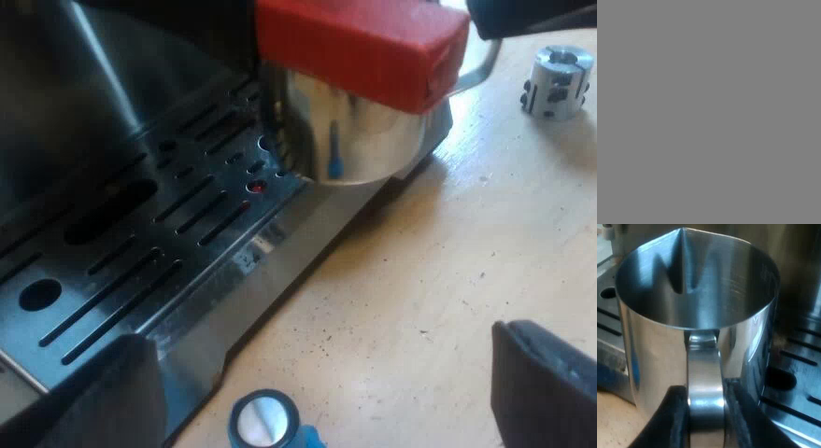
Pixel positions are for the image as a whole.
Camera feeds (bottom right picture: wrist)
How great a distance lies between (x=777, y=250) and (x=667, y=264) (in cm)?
10.7

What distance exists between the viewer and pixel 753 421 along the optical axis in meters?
0.082

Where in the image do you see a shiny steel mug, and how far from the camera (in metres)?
(695, 309), 0.233 metres

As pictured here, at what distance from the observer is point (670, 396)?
0.328 feet

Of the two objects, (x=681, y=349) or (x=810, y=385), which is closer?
(x=681, y=349)

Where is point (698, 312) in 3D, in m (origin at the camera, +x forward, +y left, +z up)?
(0.234, 0.007, 0.017)

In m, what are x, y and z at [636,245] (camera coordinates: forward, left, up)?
(0.347, 0.077, 0.096)

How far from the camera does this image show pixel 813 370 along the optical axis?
24.5 cm

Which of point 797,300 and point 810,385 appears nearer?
point 810,385

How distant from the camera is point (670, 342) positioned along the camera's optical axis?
14.5 centimetres

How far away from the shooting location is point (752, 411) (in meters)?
0.088

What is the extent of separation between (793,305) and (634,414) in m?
0.170

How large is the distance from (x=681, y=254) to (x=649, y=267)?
0.025 meters

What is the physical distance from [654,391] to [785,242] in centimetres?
16.4

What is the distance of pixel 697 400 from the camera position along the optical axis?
103 mm

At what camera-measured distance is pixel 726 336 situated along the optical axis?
0.495ft

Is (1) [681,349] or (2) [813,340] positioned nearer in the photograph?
(1) [681,349]

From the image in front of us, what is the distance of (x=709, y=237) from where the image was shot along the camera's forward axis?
0.679ft
